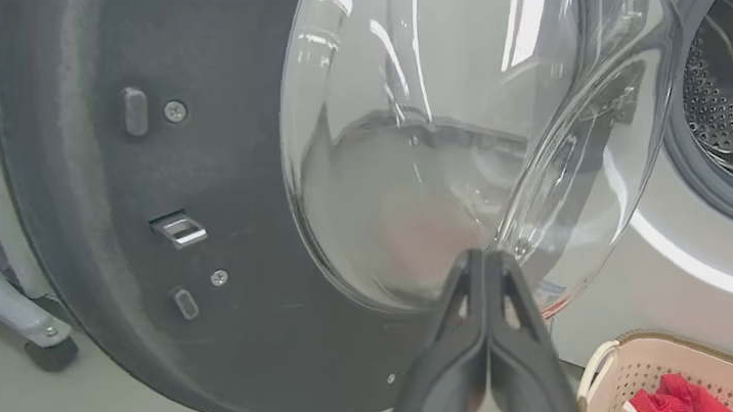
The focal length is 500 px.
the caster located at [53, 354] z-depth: 24 in
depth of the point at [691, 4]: 16 in
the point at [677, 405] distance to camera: 20 in
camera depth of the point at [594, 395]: 20 in
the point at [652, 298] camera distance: 21 in
